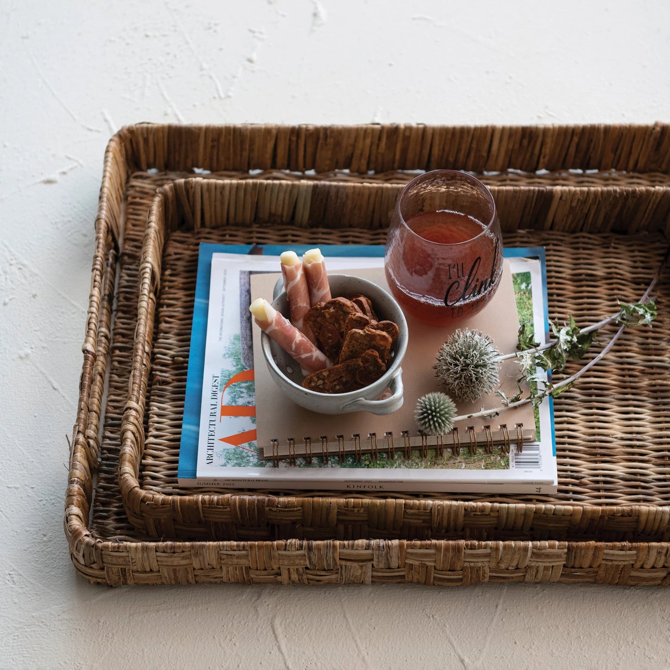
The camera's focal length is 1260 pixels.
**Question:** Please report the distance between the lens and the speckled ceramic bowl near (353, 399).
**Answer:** 931 mm.

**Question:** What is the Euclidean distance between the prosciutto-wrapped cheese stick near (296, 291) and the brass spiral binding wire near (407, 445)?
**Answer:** 149 mm.

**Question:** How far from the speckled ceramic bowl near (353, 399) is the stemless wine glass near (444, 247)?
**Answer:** 137 mm.

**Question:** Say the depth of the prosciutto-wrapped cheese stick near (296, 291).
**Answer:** 955 mm.

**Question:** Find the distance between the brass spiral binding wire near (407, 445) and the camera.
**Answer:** 979 mm.

